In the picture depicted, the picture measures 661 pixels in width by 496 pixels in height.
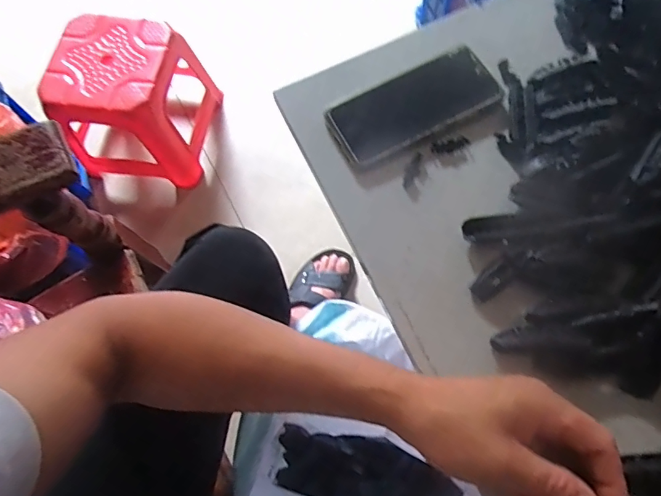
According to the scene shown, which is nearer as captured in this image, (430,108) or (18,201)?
(430,108)

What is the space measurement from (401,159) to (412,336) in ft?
0.54

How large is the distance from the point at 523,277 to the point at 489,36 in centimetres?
25.7

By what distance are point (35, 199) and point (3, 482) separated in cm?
36.8

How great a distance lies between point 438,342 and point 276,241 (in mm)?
661

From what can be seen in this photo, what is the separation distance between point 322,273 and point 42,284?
471 mm

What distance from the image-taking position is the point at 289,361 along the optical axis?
0.33 metres

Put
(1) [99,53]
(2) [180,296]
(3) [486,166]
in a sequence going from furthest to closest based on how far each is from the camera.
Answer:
(1) [99,53]
(3) [486,166]
(2) [180,296]

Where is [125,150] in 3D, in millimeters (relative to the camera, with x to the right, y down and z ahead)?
(-480, -231, 1099)

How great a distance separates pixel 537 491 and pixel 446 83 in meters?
0.35

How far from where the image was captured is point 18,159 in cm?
49.7

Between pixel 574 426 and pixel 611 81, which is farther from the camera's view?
pixel 611 81

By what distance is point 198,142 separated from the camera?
3.366 feet

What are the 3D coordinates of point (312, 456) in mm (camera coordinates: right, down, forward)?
(-27, 306, 702)

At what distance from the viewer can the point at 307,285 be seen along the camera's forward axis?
908mm

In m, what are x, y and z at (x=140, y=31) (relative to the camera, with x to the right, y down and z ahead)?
(-0.365, -0.416, 0.889)

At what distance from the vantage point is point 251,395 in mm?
347

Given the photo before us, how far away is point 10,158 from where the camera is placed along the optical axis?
0.49 meters

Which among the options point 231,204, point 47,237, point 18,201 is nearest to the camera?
point 18,201

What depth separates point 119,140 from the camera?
1.08 m

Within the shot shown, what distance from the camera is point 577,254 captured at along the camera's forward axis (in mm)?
387

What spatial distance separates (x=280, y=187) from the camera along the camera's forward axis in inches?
40.82

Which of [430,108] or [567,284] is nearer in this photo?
[567,284]
